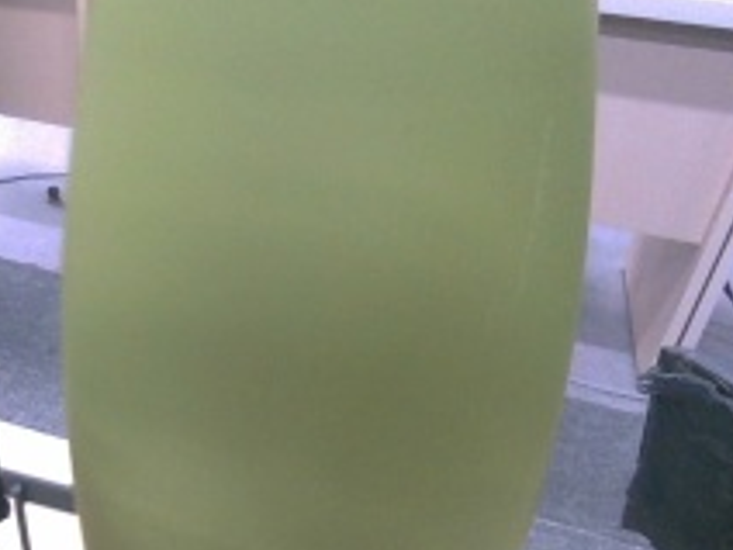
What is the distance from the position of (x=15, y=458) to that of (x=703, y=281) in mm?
1371

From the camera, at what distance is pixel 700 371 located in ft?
0.300

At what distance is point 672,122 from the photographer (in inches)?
52.73

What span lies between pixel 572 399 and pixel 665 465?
4.989 ft

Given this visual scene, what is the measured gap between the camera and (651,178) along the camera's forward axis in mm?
1391

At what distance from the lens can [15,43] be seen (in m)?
1.451

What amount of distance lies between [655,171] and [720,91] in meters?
0.153

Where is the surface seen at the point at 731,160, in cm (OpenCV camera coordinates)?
(58.7, -18.3, 135.4)

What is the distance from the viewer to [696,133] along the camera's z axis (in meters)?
1.341

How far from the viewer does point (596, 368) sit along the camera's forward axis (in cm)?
165.6

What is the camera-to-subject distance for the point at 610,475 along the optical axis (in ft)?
4.525

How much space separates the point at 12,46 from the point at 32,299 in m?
0.516

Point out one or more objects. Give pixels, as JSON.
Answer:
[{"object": "bottle", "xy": [326, 330]}]

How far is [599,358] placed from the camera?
1691 millimetres

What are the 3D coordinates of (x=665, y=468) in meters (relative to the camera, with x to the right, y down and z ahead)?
(0.035, 0.023, 0.094)
